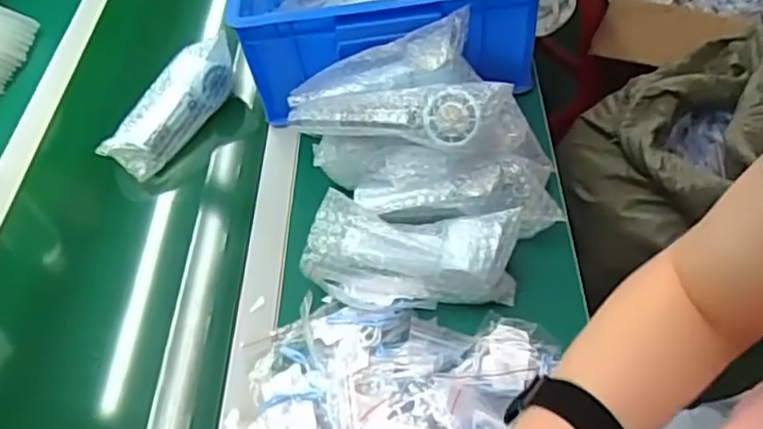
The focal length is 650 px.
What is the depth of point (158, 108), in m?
0.787
